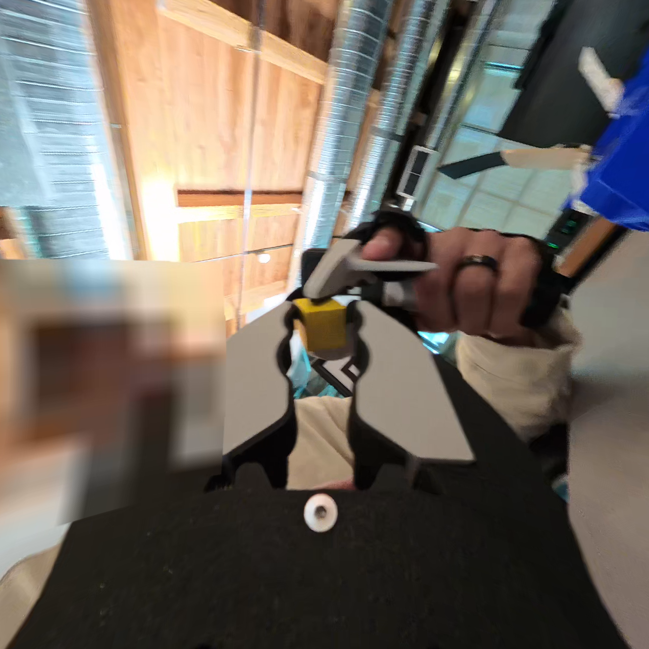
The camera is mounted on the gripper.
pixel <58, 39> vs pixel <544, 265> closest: pixel <544, 265>
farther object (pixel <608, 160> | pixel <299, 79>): pixel <299, 79>
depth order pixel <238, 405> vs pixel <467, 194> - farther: pixel <467, 194>
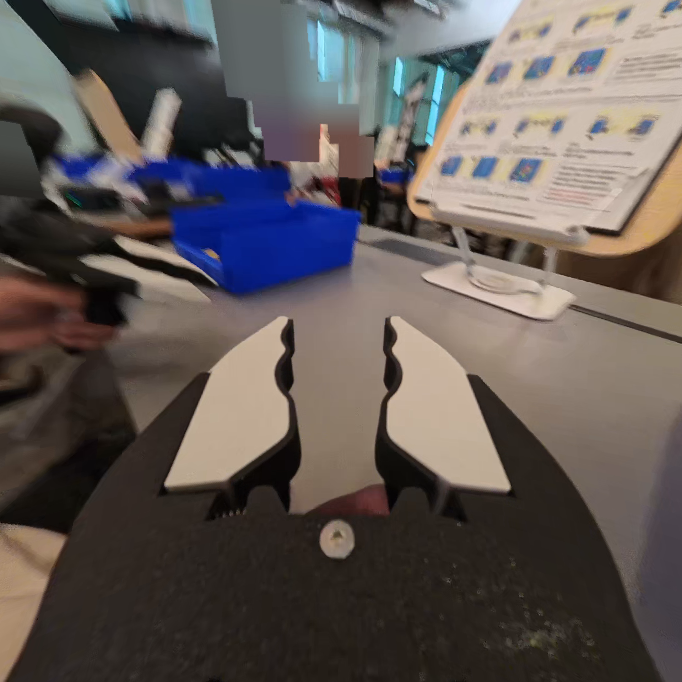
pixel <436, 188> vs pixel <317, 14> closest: pixel <436, 188>
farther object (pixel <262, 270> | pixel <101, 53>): pixel <101, 53>
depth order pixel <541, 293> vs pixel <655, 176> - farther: pixel <541, 293>
